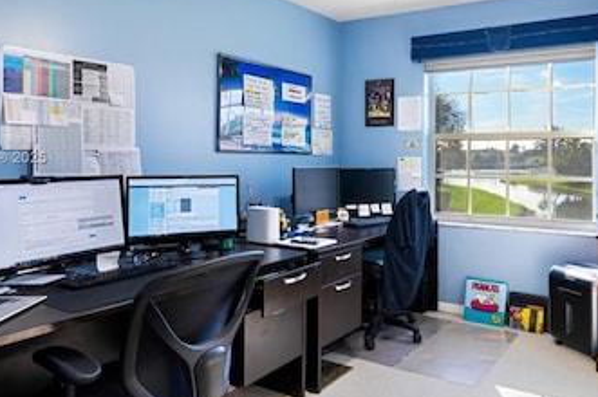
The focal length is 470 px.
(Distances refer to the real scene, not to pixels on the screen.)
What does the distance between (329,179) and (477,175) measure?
1.26 metres

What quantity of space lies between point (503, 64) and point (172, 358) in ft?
10.4

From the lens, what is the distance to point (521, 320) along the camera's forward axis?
133 inches

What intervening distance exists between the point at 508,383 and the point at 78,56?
2.96m

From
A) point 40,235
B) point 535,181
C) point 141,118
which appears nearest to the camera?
point 40,235

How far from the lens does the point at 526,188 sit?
11.7 feet

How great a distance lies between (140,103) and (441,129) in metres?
2.39

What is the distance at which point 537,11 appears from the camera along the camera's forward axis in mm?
3232

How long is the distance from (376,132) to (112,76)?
223 cm

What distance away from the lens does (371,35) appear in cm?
419

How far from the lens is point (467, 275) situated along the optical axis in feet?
12.4

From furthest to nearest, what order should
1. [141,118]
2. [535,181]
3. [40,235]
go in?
[535,181] → [141,118] → [40,235]

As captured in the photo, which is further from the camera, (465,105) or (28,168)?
(465,105)

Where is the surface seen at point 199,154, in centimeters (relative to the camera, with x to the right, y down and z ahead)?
(-62, -31, 329)

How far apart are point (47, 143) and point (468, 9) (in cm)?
307

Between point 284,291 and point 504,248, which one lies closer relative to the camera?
point 284,291

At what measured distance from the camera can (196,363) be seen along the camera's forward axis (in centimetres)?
173

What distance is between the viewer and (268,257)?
2.59 m

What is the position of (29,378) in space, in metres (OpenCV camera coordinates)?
(-1.15, 0.79, 2.47)

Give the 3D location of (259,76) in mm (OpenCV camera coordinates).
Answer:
(-268, -927, 3604)

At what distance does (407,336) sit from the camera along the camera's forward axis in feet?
11.3

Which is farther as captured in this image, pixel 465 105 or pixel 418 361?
pixel 465 105

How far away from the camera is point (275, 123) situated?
376 centimetres
